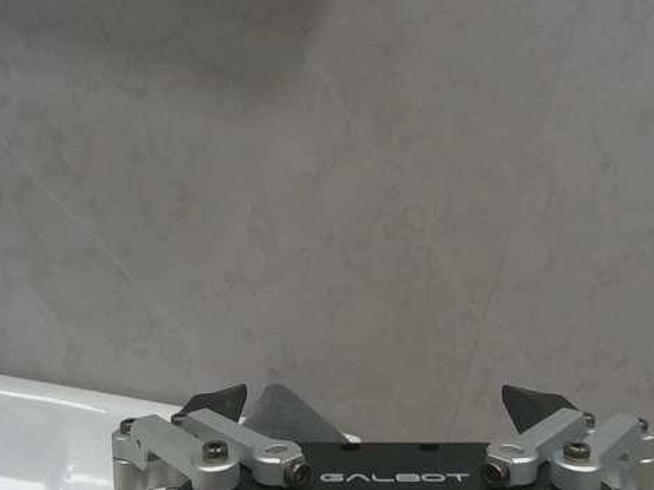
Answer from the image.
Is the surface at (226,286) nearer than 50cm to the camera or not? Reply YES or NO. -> YES
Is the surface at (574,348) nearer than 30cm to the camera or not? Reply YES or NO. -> NO
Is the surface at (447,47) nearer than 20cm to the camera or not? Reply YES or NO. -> NO
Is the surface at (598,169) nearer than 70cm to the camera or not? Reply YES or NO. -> YES
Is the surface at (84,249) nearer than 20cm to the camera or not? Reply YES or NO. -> NO
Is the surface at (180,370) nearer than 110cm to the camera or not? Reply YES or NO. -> YES
